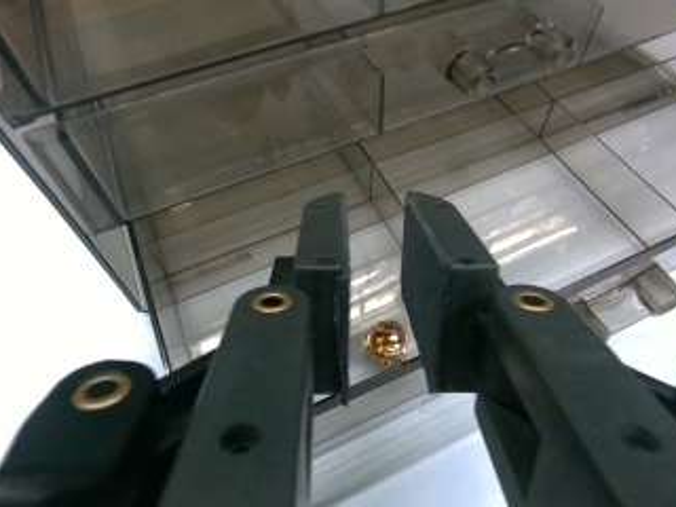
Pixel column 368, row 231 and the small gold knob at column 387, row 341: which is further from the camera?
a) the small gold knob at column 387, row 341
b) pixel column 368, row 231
b
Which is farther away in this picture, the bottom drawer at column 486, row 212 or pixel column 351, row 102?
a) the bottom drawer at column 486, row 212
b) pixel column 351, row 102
a
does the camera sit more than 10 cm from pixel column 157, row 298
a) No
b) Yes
b
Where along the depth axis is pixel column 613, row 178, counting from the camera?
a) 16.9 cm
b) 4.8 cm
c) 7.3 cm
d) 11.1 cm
a
